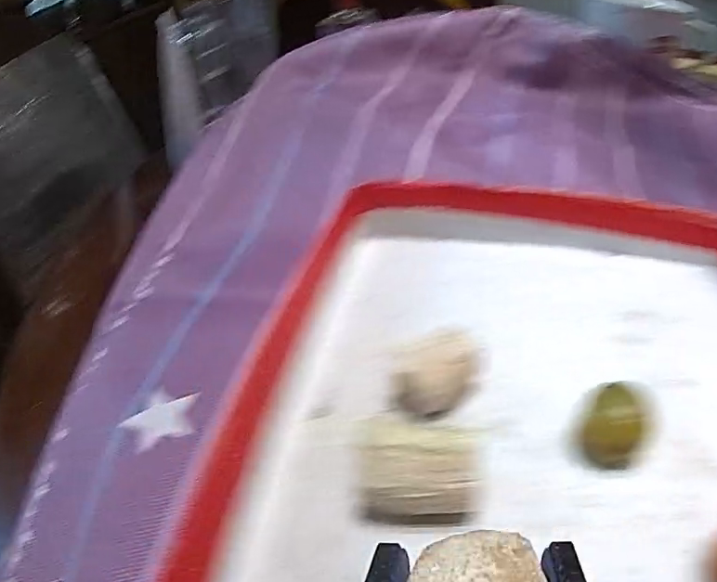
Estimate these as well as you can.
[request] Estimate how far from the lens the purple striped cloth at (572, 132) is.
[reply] The depth is 35.9 centimeters.
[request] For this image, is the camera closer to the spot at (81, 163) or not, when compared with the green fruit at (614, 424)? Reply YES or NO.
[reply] NO
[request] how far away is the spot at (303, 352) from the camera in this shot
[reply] Maybe 23.2 centimeters.
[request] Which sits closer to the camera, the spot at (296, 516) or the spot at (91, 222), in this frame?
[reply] The spot at (296, 516), it seems.
